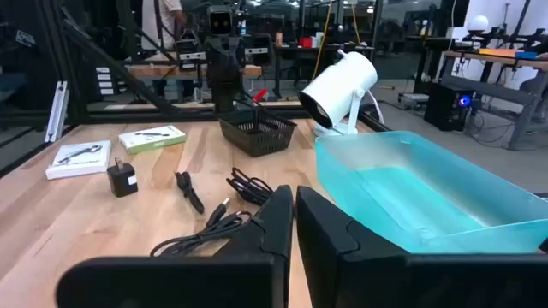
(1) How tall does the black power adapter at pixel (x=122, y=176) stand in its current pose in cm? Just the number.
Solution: 4.1
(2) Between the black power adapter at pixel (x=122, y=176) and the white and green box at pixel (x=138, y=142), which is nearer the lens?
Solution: black power adapter
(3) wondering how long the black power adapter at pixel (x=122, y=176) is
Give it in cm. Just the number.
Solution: 5.7
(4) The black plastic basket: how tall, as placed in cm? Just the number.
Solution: 4.9
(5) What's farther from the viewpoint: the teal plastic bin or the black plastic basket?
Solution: black plastic basket
